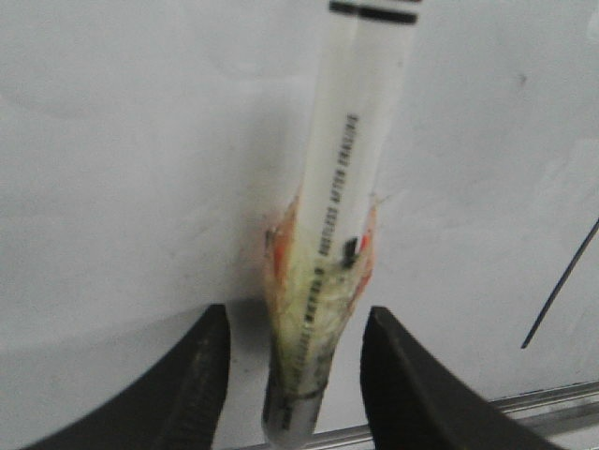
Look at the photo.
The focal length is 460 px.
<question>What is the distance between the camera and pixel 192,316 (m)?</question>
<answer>About 0.120 m from the camera.</answer>
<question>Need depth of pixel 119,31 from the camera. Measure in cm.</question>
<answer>Somewhere near 8.2 cm.</answer>
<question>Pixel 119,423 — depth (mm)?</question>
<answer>66 mm.</answer>
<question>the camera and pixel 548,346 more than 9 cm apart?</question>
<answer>yes</answer>
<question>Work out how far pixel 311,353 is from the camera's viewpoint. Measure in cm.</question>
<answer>10.5 cm from the camera.</answer>
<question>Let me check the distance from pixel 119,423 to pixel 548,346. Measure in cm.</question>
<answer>My estimate is 17.6 cm.</answer>
